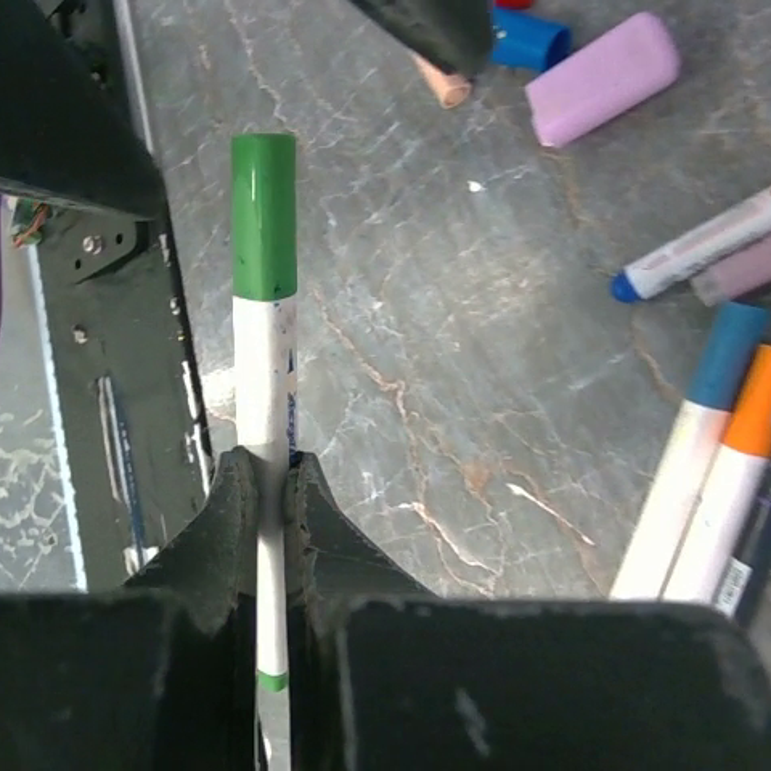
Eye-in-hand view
[request] Give the true size of the green cap located at x=261, y=151 along its longest axis. A rough figure will do.
[reply] 30mm.
[request] Which has the larger depth value, the orange pen cap located at x=754, y=437 or the green cap located at x=261, y=151?
[reply] The orange pen cap.
[request] I'm about to grab the green cap located at x=261, y=151. How wide is it? A rough figure will do.
[reply] 12mm.
